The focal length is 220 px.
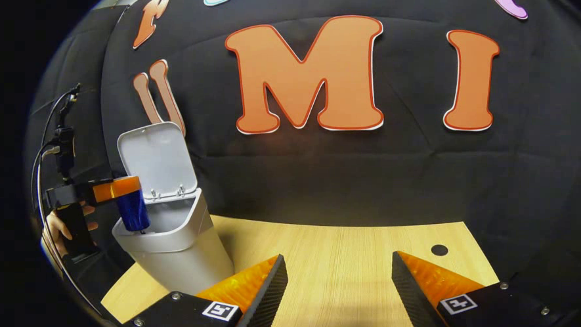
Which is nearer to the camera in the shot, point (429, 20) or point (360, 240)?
point (429, 20)

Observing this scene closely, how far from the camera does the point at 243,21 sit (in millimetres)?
403

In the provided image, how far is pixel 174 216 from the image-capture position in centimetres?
50.8

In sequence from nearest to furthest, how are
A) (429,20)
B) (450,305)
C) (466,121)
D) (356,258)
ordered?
(450,305)
(429,20)
(466,121)
(356,258)

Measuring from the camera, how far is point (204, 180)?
2.262ft

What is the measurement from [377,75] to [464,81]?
220 mm

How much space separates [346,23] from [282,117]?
0.286 m

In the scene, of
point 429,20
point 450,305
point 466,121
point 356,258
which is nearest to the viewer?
point 450,305

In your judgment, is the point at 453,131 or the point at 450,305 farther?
the point at 453,131

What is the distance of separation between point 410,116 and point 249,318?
19.81 inches

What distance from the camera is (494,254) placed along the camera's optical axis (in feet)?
1.695

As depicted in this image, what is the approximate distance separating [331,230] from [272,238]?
0.196m

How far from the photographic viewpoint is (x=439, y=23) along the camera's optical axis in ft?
0.952

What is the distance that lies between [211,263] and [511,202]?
0.948m

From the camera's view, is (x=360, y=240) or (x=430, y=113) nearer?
(x=430, y=113)

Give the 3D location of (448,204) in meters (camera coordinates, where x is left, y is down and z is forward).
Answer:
(-0.477, 0.144, 0.511)

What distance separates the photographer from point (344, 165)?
20.69 inches

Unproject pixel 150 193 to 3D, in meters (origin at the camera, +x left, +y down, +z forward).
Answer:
(0.378, 0.084, 0.474)

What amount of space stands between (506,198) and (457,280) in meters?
0.722

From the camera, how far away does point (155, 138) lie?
42.2 centimetres

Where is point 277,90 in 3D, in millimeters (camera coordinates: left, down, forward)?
(35, -188, 461)

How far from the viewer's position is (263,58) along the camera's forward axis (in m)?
0.430

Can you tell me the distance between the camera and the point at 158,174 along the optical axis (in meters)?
0.461
